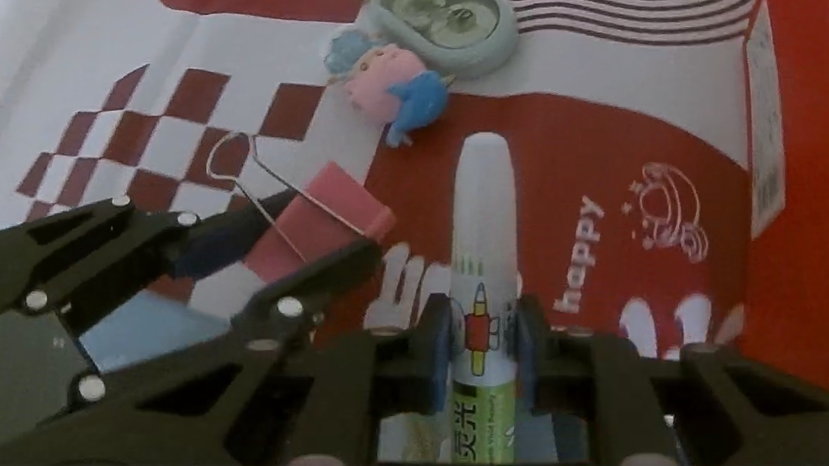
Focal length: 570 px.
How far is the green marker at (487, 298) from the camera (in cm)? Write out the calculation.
Real span ≈ 1.5 cm
Edge pixels: (451, 298), (516, 298)
Apparent span = 516 - 451 = 65 px
Depth = focal length · real span / apparent span = 570 · 1.5 / 65 = 13.2 cm
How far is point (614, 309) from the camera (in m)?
0.21
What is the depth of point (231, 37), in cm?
29.9
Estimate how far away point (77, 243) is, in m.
0.15
